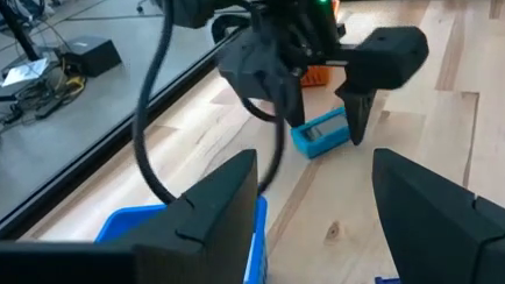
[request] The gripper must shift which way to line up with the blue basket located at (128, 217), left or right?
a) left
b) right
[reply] a) left
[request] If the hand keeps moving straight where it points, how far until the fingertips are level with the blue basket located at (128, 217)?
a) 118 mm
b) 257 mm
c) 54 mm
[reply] a) 118 mm
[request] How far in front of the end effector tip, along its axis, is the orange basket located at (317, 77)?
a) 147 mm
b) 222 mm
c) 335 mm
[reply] c) 335 mm
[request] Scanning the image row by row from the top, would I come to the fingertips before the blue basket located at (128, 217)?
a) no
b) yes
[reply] b) yes
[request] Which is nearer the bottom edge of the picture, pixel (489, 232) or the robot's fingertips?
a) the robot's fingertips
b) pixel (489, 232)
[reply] b) pixel (489, 232)
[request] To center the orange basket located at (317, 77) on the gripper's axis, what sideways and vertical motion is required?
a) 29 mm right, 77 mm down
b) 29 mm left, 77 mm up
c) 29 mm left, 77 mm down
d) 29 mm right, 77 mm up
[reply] a) 29 mm right, 77 mm down
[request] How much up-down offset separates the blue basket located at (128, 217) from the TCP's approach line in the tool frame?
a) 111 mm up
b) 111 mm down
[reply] b) 111 mm down
